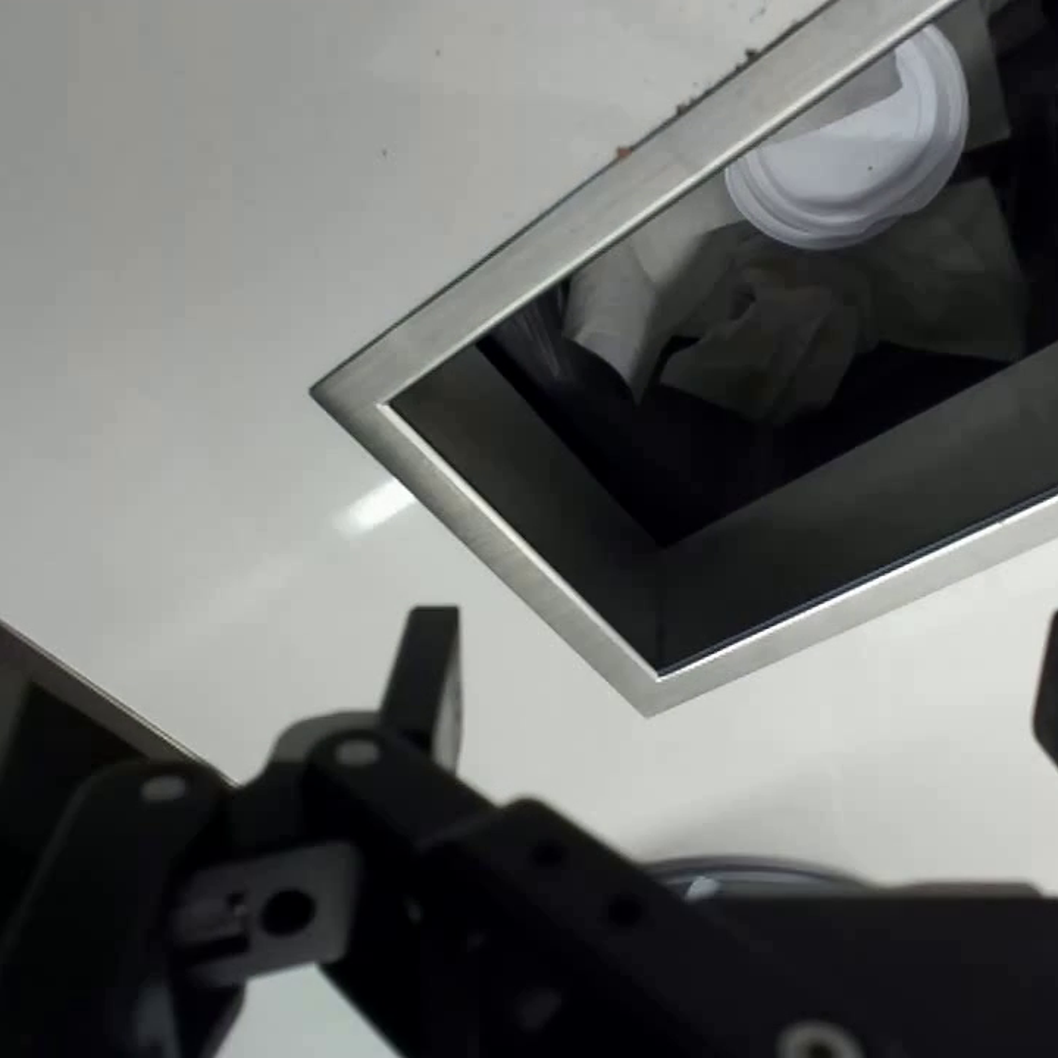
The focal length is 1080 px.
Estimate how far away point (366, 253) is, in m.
0.32
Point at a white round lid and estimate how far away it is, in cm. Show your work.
Location: (847, 160)
Edge pixels: (838, 119), (906, 215)
Size in the image = sqrt((906 - 838)**2 + (215 - 119)**2) = 118 px
True size ~ 5.0 cm
Distance = focal length * true size / size in the image = 1080 * 5.0 / 118 = 45.8 cm
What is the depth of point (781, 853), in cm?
50.2
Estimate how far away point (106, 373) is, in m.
0.35
